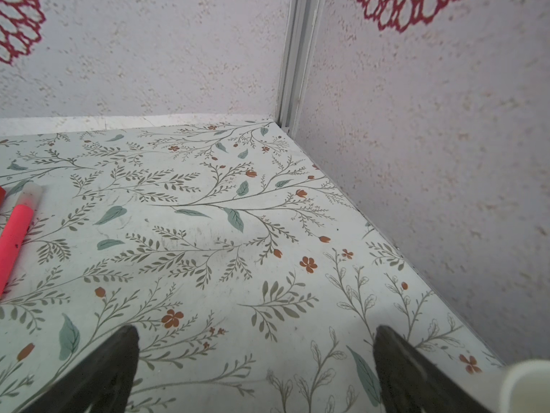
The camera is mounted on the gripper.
Operator: Is the camera closer to the point at 298,51 than to the point at 129,79? Return JSON.
Robot: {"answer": false}
Operator: what is distance of the point at 274,309 to the camera
Use m. Return JSON.
Robot: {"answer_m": 0.200}
Operator: 0.39m: is the point at 72,267 farther than that from the camera? Return JSON.
Robot: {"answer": false}
Operator: What is the true 3D distance from the point at 126,380 to the point at 352,146, in m? Return JSON.
Robot: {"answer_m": 0.379}
